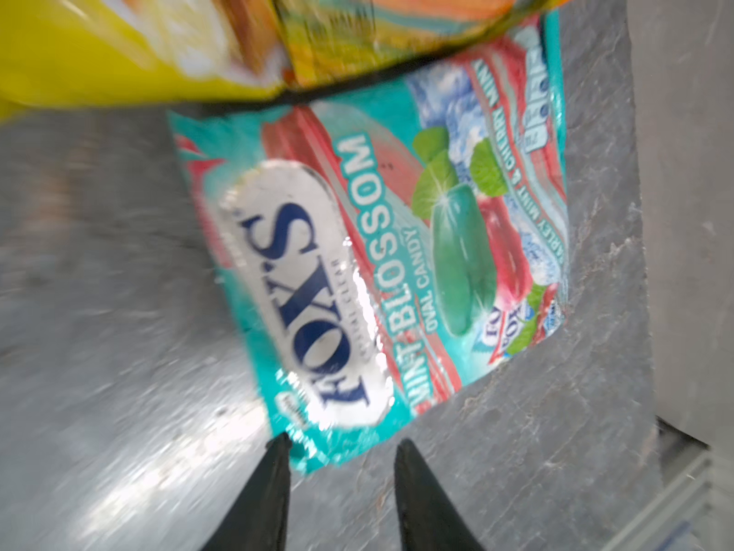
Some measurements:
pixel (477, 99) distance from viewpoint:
11.1 centimetres.
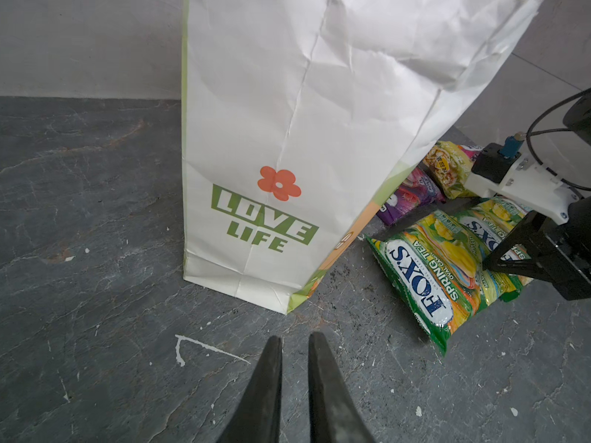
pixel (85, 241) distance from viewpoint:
25.2 centimetres.
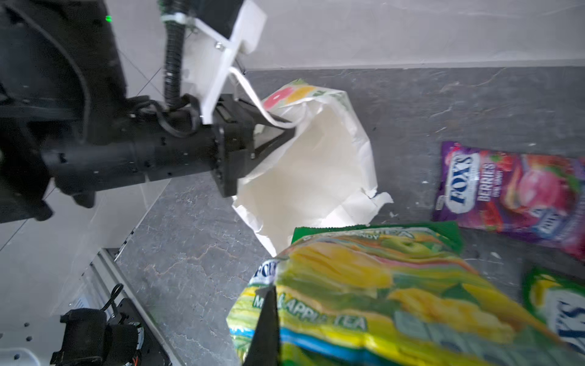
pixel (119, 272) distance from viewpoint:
52.3 centimetres.
